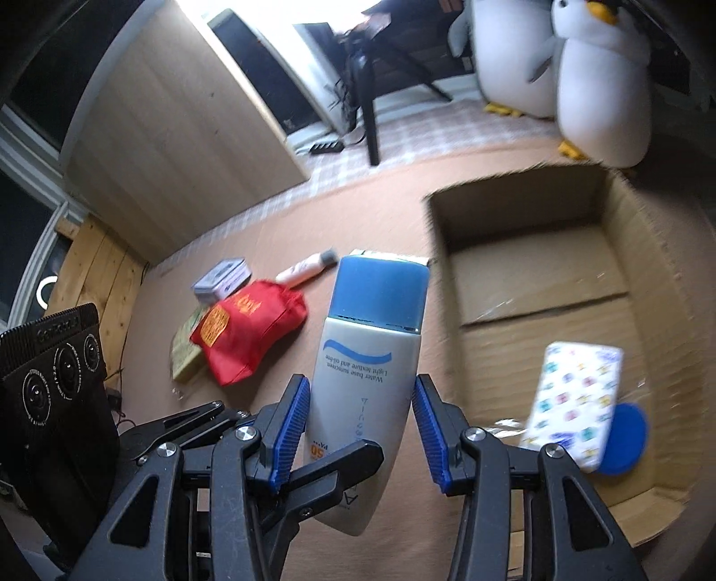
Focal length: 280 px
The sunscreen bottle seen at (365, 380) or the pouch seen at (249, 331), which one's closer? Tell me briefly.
The sunscreen bottle, by the look of it.

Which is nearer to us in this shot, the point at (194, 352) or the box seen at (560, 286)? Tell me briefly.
The box seen at (560, 286) is closer to the camera.

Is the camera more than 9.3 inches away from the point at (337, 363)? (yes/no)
no

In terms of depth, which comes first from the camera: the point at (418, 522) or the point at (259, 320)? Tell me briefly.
The point at (418, 522), it seems.

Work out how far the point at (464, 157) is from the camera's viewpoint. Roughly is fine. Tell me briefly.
Maybe 11 inches.

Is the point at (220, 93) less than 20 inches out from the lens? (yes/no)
yes

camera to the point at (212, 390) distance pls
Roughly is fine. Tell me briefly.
Approximately 12 inches.

